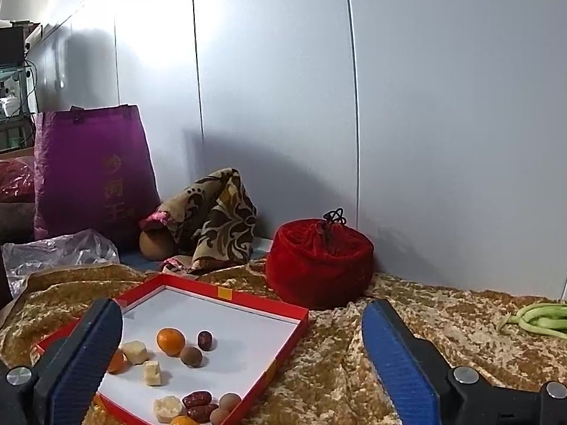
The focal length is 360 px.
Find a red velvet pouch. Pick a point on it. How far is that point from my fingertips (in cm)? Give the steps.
Where the fingertips would meet: pixel (243, 303), depth ≈ 12.9 cm
Red velvet pouch: pixel (319, 263), depth ≈ 49.5 cm
Forward = object depth − fingertip depth = 49.5 − 12.9 = 36.6 cm
Right of the fingertips ≈ 11.1 cm
Down from the fingertips ≈ 4.6 cm
Straight-line distance = √(forward² + right² + down²) = √(36.6² + 11.1² + 4.6²) = 38.5 cm
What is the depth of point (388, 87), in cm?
50.6
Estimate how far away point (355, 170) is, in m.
0.583
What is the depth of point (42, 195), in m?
0.630
